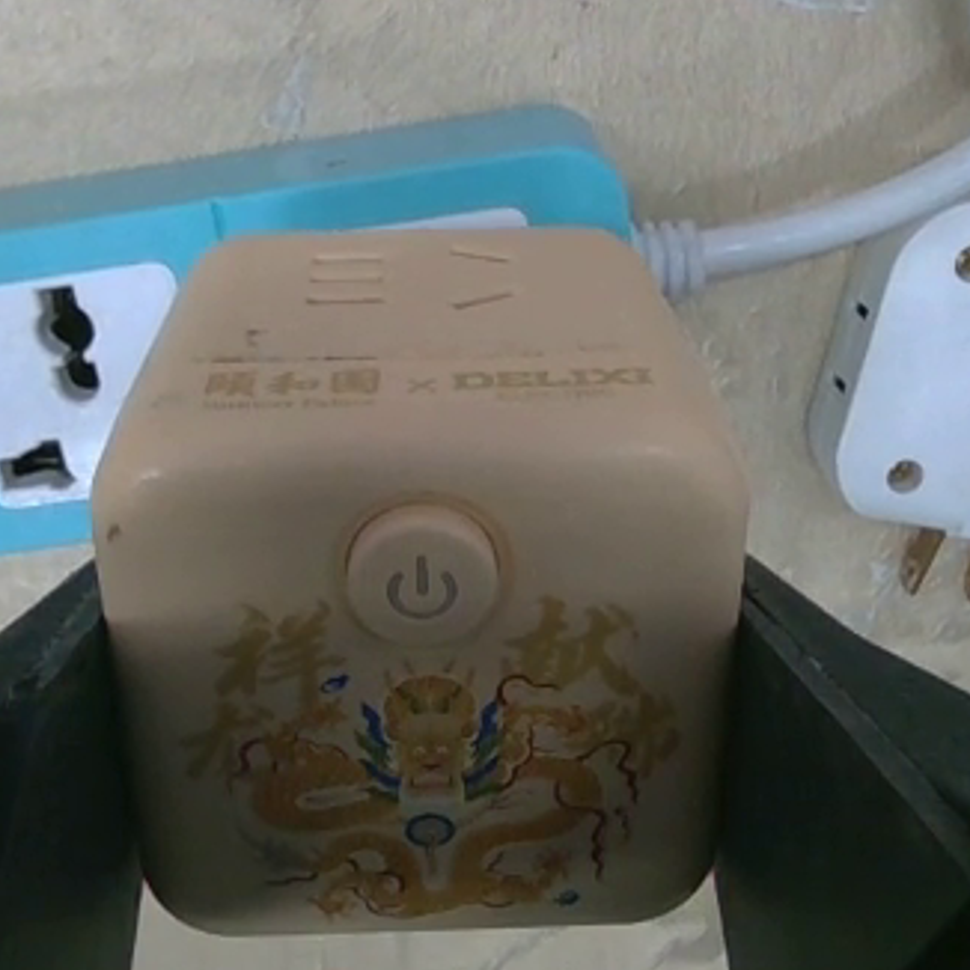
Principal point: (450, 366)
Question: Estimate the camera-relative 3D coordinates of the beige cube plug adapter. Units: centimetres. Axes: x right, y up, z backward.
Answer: (-0.2, -1.1, -10.8)

